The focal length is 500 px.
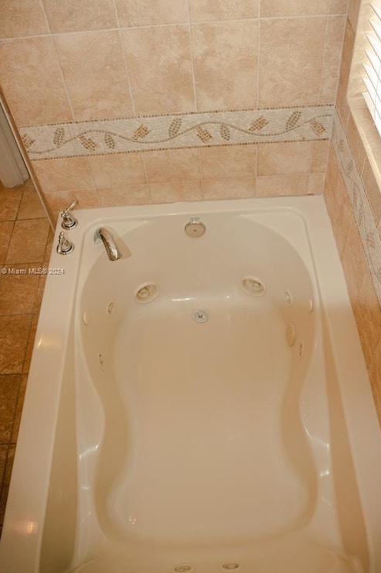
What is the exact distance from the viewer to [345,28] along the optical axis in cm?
147

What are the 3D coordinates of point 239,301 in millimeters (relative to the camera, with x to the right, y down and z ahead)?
(212, 62, 2148)

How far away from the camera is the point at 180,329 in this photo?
212 cm

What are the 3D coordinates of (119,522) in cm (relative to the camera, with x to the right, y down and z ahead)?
(-22, 75, 161)

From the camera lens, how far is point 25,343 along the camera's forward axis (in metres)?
2.15

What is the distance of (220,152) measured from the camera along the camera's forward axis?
1810 millimetres

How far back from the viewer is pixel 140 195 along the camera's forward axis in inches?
77.5

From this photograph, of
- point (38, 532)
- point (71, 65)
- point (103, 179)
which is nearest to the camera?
point (38, 532)

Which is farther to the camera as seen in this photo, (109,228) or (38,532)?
(109,228)

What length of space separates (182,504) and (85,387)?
19.7 inches

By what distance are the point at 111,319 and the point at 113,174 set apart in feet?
1.91

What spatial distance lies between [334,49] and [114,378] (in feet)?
4.56

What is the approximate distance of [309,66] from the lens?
1566 millimetres

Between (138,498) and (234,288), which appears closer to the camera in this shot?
(138,498)

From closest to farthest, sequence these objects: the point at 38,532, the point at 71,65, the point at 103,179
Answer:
1. the point at 38,532
2. the point at 71,65
3. the point at 103,179

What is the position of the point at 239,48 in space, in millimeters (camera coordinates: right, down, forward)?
(152, -743, 1525)

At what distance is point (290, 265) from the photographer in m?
1.89

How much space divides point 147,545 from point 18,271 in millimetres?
1417

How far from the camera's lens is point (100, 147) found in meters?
1.78

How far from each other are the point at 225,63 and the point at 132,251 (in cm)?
82

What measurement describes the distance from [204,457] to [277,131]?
118 cm

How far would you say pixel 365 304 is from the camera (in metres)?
1.44

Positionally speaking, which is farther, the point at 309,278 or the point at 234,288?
the point at 234,288
